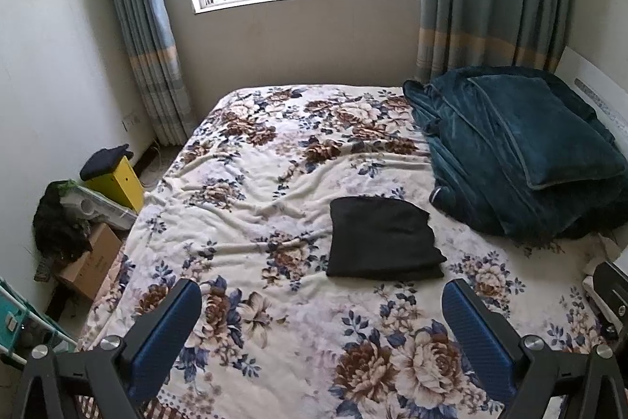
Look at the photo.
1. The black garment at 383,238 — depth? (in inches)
30.0 inches
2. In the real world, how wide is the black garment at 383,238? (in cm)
28.8 centimetres
